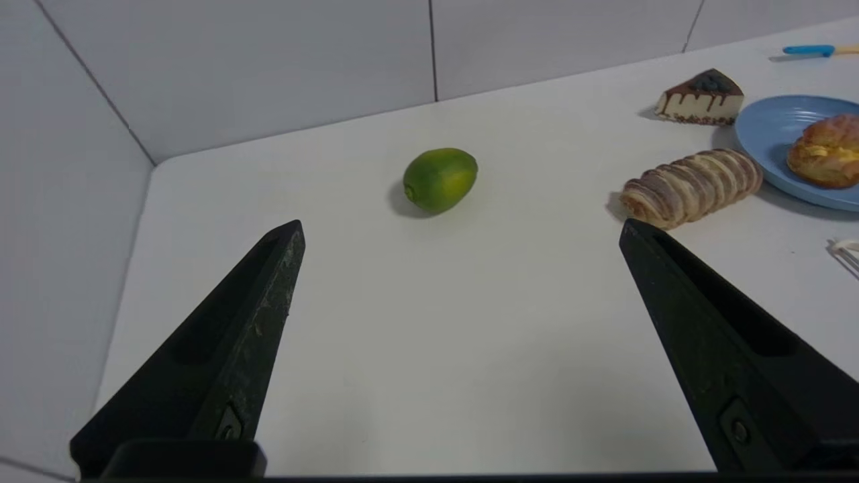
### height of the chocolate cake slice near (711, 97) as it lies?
4.8 centimetres

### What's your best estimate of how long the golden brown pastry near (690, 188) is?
14.4 centimetres

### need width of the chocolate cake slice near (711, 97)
6.2 centimetres

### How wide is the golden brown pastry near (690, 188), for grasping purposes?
6.4 centimetres

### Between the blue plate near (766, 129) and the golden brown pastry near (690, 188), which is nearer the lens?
the golden brown pastry

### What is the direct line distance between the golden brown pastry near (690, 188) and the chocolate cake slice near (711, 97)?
18.1 centimetres

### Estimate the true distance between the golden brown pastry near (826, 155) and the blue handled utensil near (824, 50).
30.4 centimetres

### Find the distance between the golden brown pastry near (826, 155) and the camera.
44.5 centimetres

